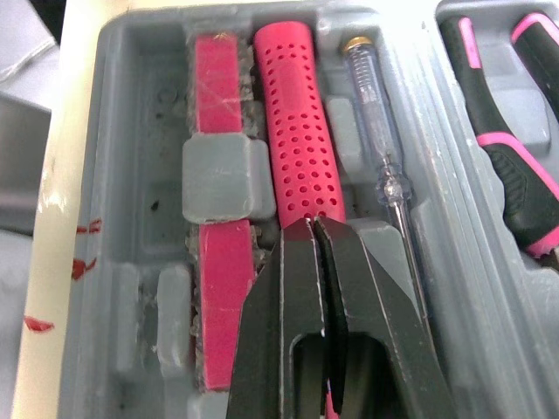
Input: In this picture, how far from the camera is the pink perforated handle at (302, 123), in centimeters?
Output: around 11.6cm
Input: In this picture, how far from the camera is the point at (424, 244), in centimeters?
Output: around 10.4cm
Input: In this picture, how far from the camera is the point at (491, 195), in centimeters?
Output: around 10.4cm
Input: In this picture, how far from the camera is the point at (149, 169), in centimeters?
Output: around 11.9cm
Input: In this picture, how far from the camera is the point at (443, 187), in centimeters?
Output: around 10.7cm
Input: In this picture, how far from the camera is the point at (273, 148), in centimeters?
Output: around 11.6cm
